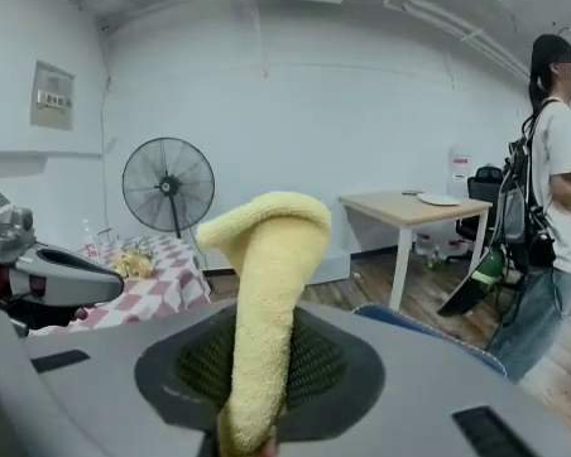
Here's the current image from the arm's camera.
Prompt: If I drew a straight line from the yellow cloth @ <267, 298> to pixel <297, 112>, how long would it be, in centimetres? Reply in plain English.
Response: Measured in 3D, the distance from the yellow cloth @ <267, 298> to pixel <297, 112> is 194 cm.

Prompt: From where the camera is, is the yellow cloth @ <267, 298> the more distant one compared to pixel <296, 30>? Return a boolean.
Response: false

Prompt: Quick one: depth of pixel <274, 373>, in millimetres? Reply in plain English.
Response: The camera sees pixel <274, 373> at a depth of 84 mm.

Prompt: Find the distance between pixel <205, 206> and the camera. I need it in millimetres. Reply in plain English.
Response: Pixel <205, 206> is at a depth of 1524 mm.

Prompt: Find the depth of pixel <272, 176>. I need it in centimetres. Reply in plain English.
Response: The range from the camera to pixel <272, 176> is 180 cm.

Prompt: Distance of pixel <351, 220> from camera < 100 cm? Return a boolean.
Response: false

